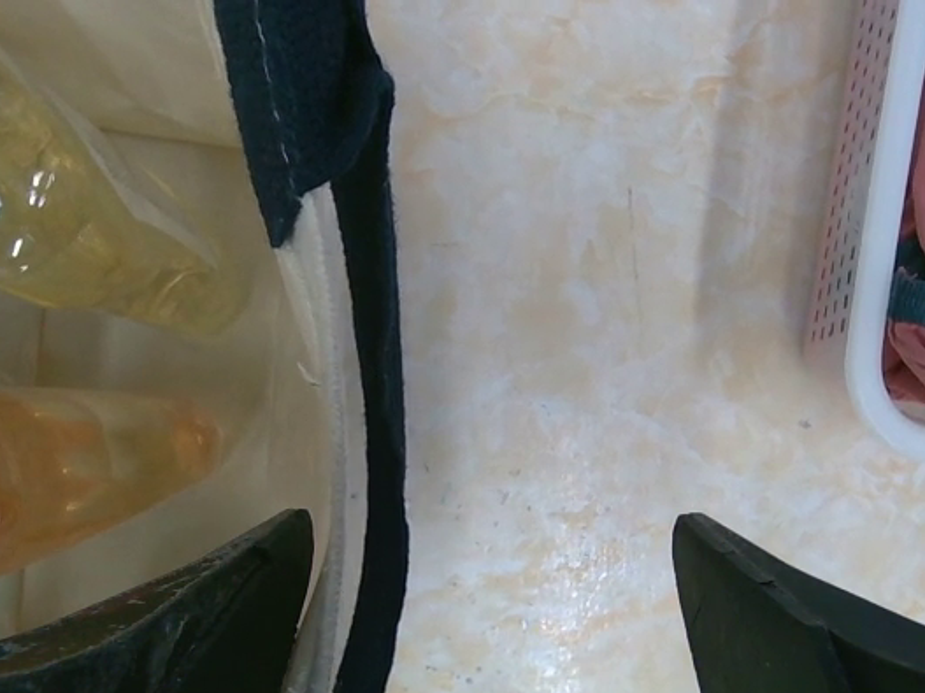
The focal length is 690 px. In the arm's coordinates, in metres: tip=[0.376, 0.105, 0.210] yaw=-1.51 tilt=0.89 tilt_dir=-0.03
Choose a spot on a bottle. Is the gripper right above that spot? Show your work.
Bottle: at (57, 223)
Spot straight below the gripper: (451, 471)
Gap right in the picture: about -0.115 m
Gap up in the picture: about 0.075 m
Picture right, in the arm's axes = (cos(yaw), sin(yaw)) = (cos(-1.51), sin(-1.51)) = (0.061, -0.998)
Picture up, in the arm's axes = (-sin(yaw), cos(yaw)) = (0.998, 0.061)
Move = gap right * picture right + gap up * picture up = -0.115 * (0.061, -0.998) + 0.075 * (0.998, 0.061) = (0.068, 0.119) m
Goal = tip + move = (0.376, 0.105) + (0.068, 0.119) = (0.444, 0.224) m
Distance to move = sqrt(0.068^2 + 0.119^2) = 0.137 m
Lined up (within 0.02 m)? 0.137 >= 0.02, so no
